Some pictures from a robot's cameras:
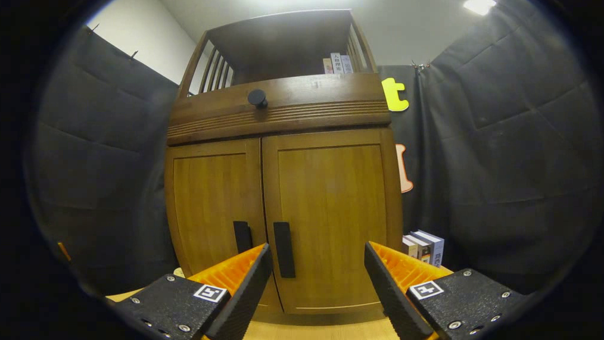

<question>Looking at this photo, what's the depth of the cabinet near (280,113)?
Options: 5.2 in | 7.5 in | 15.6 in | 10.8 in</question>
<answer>15.6 in</answer>
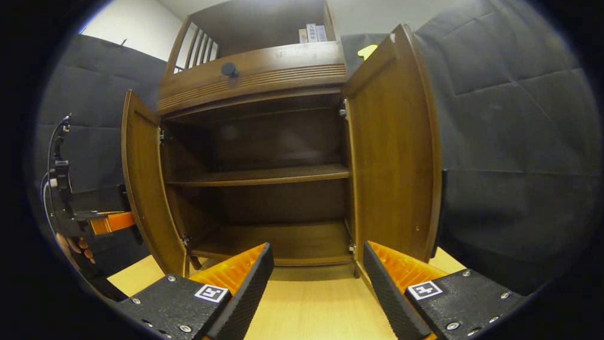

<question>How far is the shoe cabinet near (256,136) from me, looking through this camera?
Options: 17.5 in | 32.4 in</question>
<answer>32.4 in</answer>
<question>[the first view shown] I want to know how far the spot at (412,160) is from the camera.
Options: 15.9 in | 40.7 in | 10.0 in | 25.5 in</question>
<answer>40.7 in</answer>
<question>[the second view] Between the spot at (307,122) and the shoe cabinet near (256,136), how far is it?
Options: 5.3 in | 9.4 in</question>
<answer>9.4 in</answer>
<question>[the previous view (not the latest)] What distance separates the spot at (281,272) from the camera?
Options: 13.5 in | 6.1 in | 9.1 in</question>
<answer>13.5 in</answer>
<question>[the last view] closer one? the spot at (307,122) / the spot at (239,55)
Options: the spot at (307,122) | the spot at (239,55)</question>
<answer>the spot at (239,55)</answer>
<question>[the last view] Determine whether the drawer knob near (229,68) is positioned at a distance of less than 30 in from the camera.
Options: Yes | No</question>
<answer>Yes</answer>
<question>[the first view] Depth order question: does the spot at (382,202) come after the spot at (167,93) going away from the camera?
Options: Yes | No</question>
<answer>No</answer>
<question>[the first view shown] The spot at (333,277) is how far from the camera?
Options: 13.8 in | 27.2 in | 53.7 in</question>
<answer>13.8 in</answer>
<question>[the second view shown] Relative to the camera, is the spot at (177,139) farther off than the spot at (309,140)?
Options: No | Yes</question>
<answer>No</answer>
